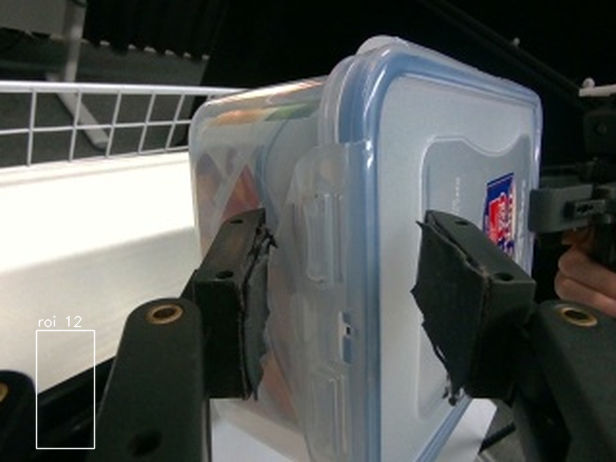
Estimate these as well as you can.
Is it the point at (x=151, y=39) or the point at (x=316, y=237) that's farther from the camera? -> point at (x=151, y=39)
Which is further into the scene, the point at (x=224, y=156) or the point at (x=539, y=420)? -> point at (x=224, y=156)
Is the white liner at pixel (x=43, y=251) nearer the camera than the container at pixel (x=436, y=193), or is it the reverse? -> container
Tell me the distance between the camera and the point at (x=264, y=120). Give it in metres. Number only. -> 0.125
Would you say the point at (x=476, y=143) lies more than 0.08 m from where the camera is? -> Yes.
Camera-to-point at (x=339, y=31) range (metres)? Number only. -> 1.247
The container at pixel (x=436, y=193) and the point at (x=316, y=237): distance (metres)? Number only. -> 0.071
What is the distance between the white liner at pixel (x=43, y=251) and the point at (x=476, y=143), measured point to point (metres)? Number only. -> 0.225
